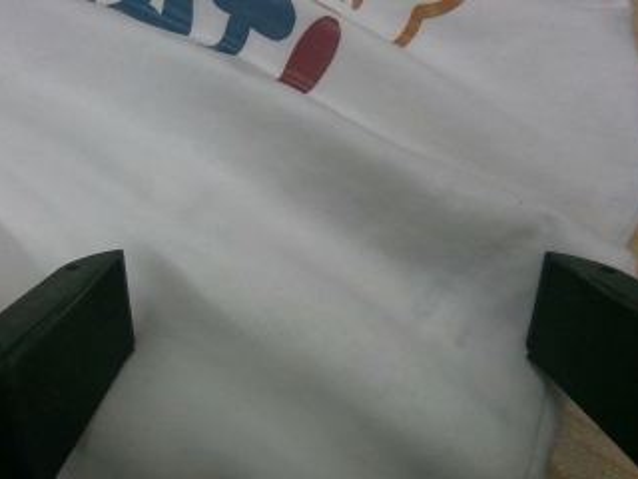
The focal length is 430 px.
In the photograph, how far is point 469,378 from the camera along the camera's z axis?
8.8 centimetres

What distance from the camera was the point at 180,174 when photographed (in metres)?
0.100

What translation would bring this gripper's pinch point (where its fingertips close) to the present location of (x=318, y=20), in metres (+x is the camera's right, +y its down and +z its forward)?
(-0.002, -0.066, 0.005)

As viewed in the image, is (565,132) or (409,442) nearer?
(409,442)

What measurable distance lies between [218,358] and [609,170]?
96mm

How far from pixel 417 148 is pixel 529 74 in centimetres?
3.6

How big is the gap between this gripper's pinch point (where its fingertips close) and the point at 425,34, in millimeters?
67

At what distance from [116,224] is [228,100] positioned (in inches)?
1.57

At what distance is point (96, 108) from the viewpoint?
0.107 m

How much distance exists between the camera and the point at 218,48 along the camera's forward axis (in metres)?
0.115

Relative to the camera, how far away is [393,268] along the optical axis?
0.096m

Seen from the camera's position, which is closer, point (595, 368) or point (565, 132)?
point (595, 368)

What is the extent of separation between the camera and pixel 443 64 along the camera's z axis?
0.370 ft

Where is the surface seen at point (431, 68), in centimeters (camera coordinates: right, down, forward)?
(2.8, -4.3, 11.0)

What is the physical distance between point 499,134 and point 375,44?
3.9 centimetres

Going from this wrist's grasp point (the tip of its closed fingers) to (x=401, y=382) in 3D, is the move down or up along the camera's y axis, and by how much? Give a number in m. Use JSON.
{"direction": "down", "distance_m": 0.021}

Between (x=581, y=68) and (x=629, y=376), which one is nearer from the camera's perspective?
(x=629, y=376)

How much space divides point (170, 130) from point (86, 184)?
2.4 centimetres

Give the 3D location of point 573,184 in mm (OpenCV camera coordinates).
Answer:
(57, -12, 101)

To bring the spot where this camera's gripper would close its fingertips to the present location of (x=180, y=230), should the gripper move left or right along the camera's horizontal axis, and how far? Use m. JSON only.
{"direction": "left", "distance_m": 0.032}

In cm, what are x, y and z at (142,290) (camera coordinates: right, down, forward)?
(-3.8, 1.1, 9.2)

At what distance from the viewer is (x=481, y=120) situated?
0.104 meters

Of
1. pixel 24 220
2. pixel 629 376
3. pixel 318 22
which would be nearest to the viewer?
pixel 629 376

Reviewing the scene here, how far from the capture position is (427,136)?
104mm

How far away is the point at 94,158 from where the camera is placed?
0.333ft

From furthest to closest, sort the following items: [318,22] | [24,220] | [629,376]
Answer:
[318,22], [24,220], [629,376]

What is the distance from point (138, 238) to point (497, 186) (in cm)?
8.2
